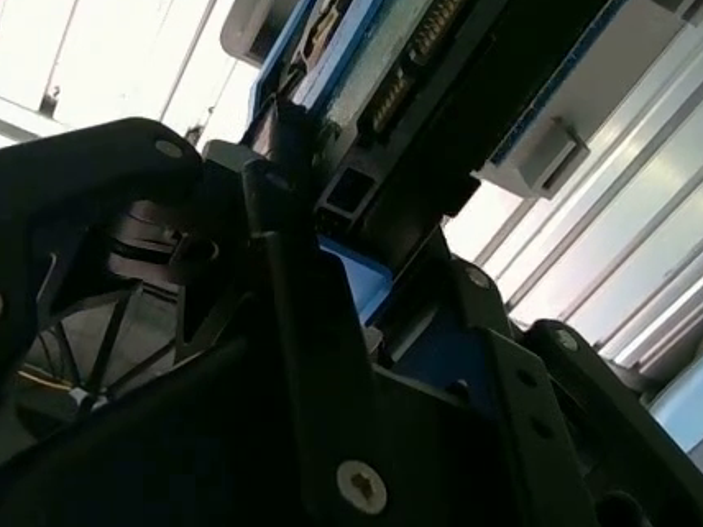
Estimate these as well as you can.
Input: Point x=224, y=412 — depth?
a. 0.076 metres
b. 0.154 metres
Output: a
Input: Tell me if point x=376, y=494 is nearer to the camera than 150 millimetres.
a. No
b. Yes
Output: b
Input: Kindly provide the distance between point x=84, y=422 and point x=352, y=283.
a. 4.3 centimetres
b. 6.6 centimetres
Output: b
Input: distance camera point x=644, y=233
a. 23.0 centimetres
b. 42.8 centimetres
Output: b
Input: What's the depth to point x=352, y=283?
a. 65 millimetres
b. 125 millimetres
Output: b
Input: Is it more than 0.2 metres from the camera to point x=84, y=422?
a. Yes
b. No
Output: b
